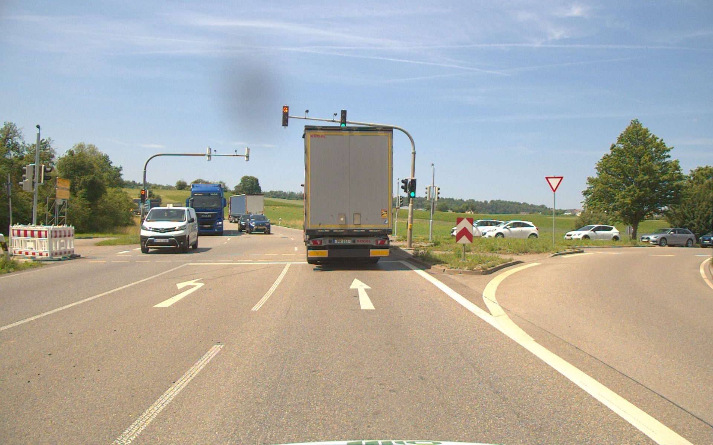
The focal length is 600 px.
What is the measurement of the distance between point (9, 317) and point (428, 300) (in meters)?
7.01

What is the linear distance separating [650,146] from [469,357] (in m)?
54.4

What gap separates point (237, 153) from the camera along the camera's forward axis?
42.1 m

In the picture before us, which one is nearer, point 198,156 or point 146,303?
point 146,303

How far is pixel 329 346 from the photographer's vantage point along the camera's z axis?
23.6 ft

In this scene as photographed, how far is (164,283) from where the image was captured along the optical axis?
13846 millimetres

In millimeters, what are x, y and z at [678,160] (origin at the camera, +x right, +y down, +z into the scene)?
(28497, -5018, 54063)

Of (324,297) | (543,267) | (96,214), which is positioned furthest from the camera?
(96,214)

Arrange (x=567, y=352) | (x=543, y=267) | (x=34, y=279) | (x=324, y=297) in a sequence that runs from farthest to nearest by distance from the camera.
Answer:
(x=543, y=267), (x=34, y=279), (x=324, y=297), (x=567, y=352)

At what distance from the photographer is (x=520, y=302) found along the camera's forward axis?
11548mm

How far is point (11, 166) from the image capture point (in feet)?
127

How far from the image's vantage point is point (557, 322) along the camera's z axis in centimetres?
929

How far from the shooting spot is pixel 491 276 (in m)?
15.7

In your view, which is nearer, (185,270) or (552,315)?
(552,315)

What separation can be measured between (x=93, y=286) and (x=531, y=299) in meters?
9.32

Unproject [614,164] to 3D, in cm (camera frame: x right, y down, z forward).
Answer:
(2331, -476, 5538)

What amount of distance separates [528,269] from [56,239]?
1597 cm

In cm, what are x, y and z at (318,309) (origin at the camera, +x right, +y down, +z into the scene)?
(-74, 147, 1014)

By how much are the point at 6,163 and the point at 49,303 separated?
110 feet

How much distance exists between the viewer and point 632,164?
54.8 meters

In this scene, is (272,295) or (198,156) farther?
(198,156)

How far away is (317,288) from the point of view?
13.1 m

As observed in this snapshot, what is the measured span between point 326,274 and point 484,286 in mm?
4638
